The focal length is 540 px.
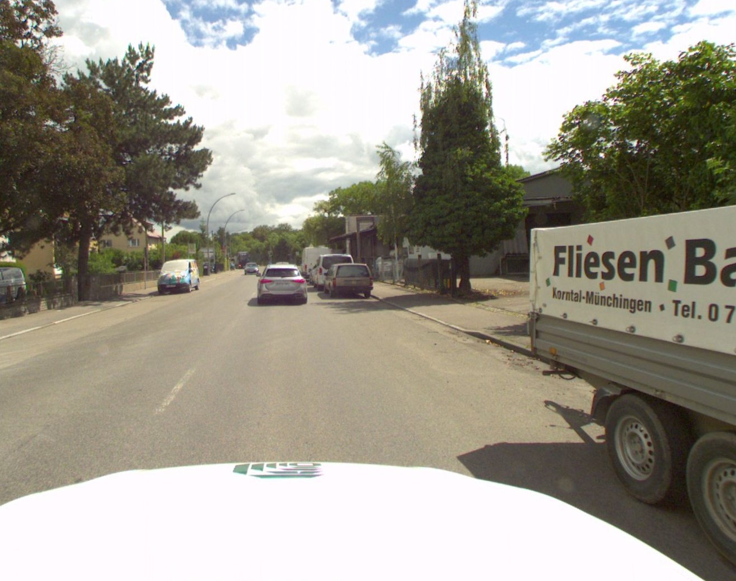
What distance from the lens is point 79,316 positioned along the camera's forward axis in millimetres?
16445

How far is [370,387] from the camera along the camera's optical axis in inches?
264

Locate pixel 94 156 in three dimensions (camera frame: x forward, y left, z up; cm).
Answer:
(1688, 940, 449)

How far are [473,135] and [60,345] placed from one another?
52.1ft

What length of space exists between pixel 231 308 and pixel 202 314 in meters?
1.97

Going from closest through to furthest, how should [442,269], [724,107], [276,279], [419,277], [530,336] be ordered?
[530,336]
[724,107]
[276,279]
[442,269]
[419,277]

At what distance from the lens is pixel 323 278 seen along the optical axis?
2740cm

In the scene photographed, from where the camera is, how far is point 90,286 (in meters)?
22.5

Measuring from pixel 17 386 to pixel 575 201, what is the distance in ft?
42.6

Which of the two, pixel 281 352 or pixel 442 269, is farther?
pixel 442 269

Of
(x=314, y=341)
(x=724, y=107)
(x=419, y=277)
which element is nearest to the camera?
(x=724, y=107)

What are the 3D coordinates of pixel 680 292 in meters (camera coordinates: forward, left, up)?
(3.33, -1.65, 0.00)

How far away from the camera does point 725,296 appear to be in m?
3.04

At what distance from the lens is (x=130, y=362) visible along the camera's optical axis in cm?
805

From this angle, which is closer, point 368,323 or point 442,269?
point 368,323

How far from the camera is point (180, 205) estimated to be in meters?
27.7

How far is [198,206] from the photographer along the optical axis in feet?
95.5

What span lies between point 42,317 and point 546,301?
639 inches

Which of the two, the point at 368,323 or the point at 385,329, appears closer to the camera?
the point at 385,329

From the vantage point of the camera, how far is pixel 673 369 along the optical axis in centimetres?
342

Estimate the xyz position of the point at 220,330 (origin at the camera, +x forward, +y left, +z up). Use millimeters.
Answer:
(11804, 3389, -896)

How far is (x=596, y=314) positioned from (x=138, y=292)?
29.1 m

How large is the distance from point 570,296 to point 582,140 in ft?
29.2
